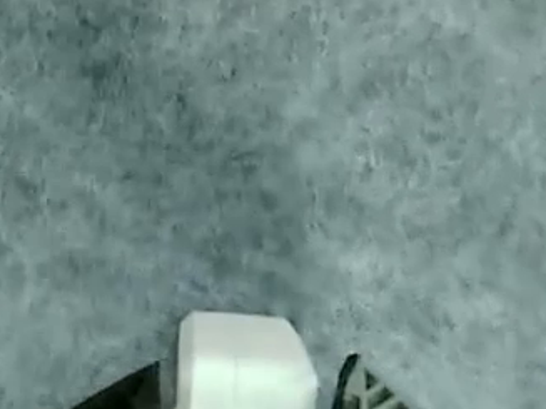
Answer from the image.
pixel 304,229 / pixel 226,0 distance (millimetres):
39
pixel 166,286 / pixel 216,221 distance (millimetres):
15
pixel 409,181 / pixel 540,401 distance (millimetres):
45
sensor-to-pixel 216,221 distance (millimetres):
129
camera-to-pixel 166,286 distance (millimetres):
130
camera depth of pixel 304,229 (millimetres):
129
